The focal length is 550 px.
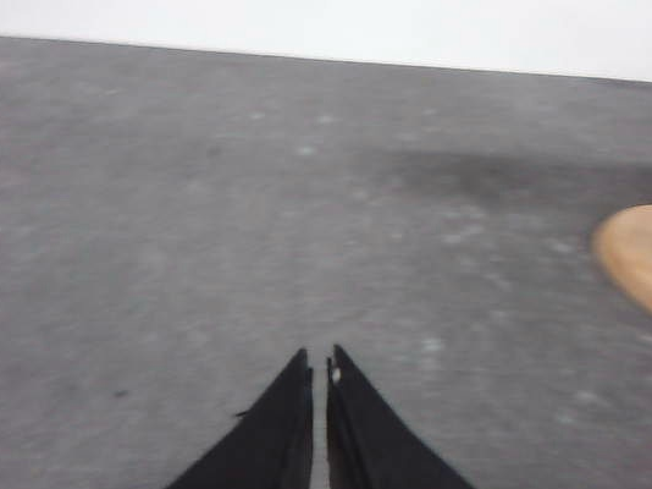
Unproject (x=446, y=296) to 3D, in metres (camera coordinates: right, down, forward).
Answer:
(0.071, 0.030, 0.327)

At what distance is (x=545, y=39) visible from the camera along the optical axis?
2.266 feet

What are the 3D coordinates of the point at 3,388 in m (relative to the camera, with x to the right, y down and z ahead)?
(-0.144, 0.064, 0.248)

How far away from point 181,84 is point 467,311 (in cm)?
40.5

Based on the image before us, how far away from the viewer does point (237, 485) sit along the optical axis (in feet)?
0.250

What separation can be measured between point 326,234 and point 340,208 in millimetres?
35

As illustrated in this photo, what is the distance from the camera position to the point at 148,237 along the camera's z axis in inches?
13.81

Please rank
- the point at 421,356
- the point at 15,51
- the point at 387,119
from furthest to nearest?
the point at 15,51
the point at 387,119
the point at 421,356

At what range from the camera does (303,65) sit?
669 mm

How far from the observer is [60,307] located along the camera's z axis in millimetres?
293

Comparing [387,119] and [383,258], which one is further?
[387,119]

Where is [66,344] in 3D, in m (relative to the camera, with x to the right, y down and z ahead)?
(-0.127, 0.049, 0.272)

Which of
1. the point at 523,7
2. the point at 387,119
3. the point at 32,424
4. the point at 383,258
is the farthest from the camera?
the point at 523,7

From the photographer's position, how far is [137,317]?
0.956 ft

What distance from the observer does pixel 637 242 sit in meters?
0.371

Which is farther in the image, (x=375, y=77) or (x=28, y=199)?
(x=375, y=77)

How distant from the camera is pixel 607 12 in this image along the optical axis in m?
0.675

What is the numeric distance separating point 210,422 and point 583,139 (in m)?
0.460

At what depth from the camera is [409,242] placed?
0.372m

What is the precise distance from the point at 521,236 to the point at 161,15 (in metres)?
0.502

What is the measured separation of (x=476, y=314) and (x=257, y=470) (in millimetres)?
255

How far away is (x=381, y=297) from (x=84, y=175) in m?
0.242

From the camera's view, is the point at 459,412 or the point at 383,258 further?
the point at 383,258
